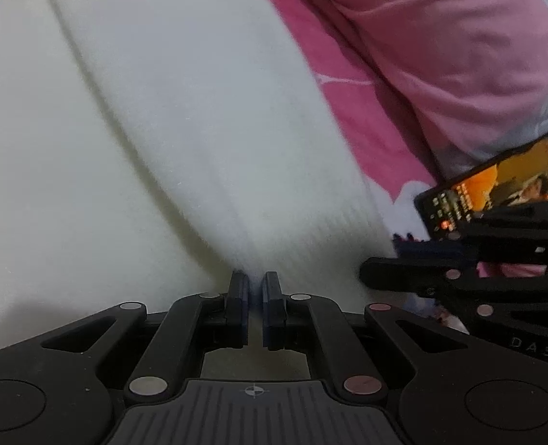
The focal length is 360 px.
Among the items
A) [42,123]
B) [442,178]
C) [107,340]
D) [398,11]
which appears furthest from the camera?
[442,178]

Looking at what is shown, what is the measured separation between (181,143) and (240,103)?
0.121 feet

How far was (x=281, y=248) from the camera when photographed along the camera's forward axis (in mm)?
161

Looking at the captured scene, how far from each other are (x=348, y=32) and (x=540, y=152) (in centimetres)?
20.4

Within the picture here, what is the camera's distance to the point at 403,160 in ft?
0.953

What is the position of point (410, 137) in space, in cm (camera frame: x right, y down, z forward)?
(12.3, -7.5, 30.3)

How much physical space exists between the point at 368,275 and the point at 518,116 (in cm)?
19.5

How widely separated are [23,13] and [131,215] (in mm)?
127

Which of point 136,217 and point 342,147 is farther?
point 342,147

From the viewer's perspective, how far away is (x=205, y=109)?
16.1 cm

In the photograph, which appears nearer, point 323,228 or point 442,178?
point 323,228

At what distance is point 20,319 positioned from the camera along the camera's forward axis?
10.9 centimetres

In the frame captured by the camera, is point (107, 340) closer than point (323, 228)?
Yes

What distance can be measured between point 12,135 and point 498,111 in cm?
31.8

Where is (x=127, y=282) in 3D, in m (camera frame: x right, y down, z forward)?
(-0.060, 0.025, 0.139)

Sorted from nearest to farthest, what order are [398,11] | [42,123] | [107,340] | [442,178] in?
[107,340] → [42,123] → [398,11] → [442,178]

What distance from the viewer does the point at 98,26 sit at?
14.5 centimetres

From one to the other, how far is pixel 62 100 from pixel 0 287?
8.7 centimetres

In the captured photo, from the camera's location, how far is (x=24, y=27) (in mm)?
132

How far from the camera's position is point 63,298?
122 millimetres

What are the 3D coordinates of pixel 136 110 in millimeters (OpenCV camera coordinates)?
(-61, -49, 148)

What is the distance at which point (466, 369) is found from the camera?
6.4 cm

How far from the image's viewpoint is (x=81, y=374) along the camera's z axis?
0.061 m
